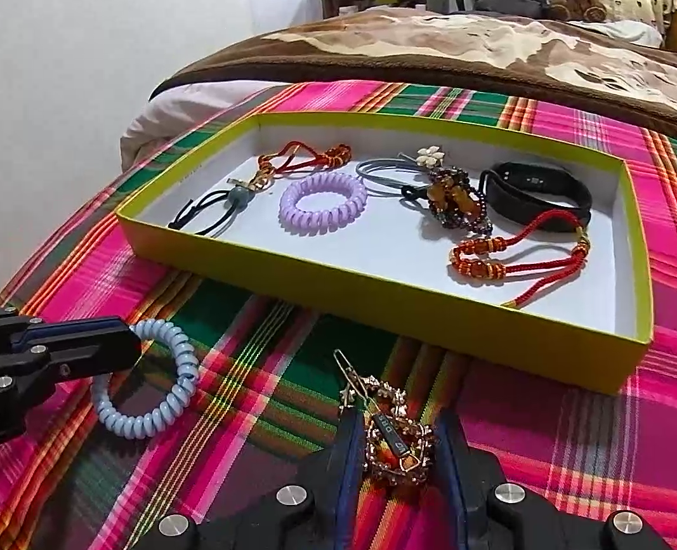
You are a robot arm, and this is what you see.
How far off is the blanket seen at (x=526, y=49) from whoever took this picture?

around 0.836m

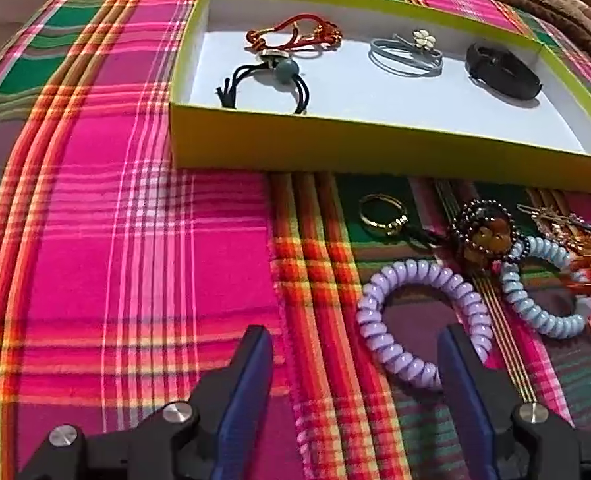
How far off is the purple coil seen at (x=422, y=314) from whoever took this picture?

around 0.147m

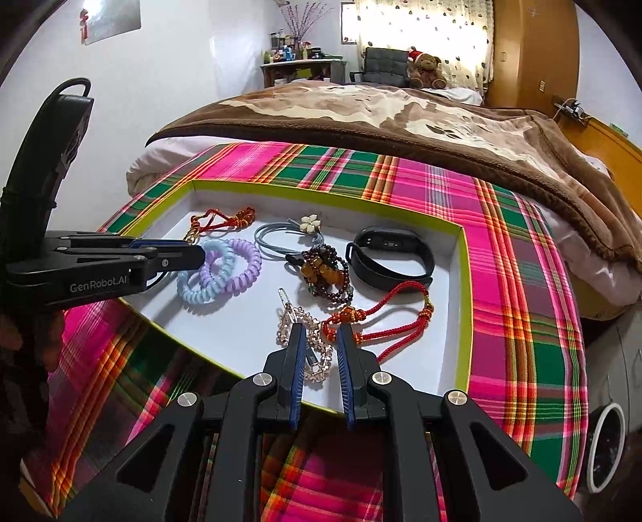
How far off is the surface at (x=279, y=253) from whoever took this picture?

around 0.194m

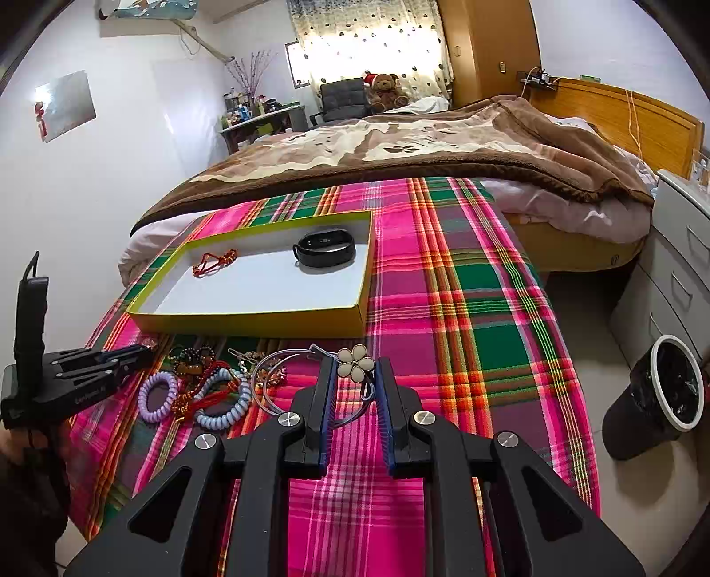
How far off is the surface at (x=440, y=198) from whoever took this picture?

around 0.350m

